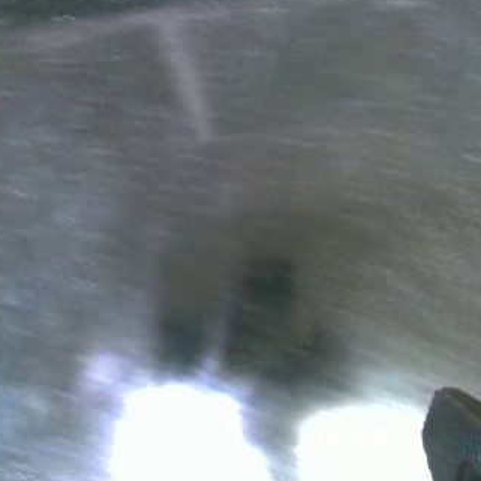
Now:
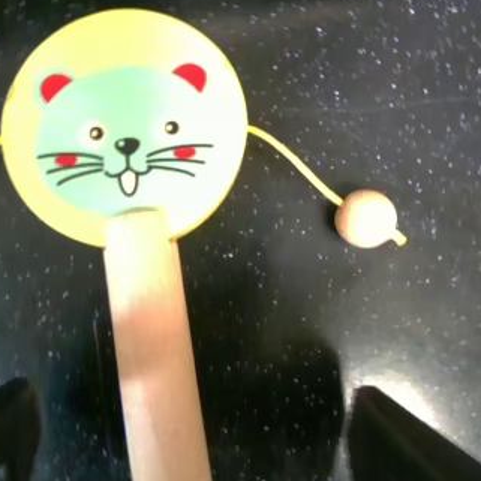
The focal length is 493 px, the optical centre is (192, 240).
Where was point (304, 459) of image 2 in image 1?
on the gripper
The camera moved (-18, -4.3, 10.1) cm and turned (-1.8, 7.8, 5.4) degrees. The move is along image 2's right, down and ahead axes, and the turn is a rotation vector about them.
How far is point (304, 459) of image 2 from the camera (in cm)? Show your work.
Same point in image 1: it moves with the camera, so can't triangulate
Depth by eye ≈ 7.9 cm
